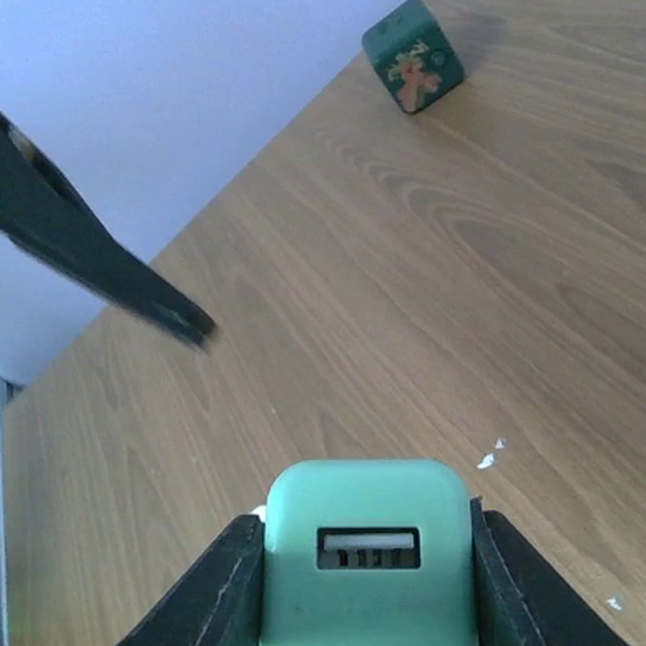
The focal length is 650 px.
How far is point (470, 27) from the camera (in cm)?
54.1
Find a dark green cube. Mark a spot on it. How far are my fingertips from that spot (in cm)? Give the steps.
Where the fingertips would meet: pixel (369, 549), depth ≈ 9.6 cm
Dark green cube: pixel (417, 65), depth ≈ 48.3 cm
Forward = object depth − fingertip depth = 48.3 − 9.6 = 38.7 cm
Right of the fingertips ≈ 3.8 cm
Down from the fingertips ≈ -22.7 cm
Distance = √(forward² + right² + down²) = √(38.7² + 3.8² + (-22.7)²) = 45.0 cm
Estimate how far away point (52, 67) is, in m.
0.57
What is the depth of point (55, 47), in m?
0.56
